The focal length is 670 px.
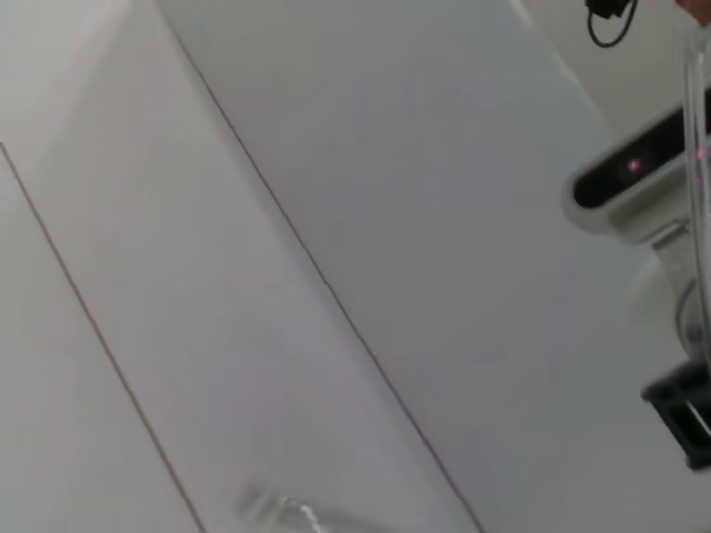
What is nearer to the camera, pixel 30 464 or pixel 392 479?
pixel 30 464

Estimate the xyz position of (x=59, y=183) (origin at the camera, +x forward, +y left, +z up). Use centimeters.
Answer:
(62.1, 26.2, 7.8)

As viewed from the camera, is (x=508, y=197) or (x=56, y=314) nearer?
(x=56, y=314)

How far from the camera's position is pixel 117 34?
32.27 inches

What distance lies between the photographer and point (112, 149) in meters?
0.702

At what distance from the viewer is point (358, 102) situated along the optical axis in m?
0.799

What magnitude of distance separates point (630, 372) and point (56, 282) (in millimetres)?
567

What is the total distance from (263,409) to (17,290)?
0.242m

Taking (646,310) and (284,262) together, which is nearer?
(646,310)

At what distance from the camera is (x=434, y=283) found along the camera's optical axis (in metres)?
0.792

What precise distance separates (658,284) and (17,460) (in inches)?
23.53

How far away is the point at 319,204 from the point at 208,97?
8.14 inches

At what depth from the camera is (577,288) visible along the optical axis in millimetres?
728

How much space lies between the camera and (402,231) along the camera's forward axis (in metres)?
0.799

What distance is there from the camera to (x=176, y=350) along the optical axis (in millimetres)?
607

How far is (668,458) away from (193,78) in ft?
2.337

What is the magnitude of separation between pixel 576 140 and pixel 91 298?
499 millimetres

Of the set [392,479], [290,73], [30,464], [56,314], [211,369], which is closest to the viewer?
[30,464]

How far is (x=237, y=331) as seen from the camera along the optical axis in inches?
26.84

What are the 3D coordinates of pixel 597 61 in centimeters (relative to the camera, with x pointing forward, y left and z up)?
(106.1, -38.7, 32.3)

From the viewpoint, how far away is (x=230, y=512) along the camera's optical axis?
54.6 cm

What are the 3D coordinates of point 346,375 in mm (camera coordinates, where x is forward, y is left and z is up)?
(772, 2, -122)

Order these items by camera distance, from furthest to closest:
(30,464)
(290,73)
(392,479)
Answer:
(290,73), (392,479), (30,464)
